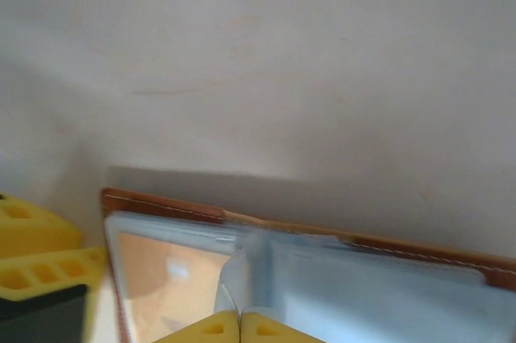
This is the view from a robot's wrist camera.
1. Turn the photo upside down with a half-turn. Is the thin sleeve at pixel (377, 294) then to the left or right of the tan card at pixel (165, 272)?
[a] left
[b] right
a
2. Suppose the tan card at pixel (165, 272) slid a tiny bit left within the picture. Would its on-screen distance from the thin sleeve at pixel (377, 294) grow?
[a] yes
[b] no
a
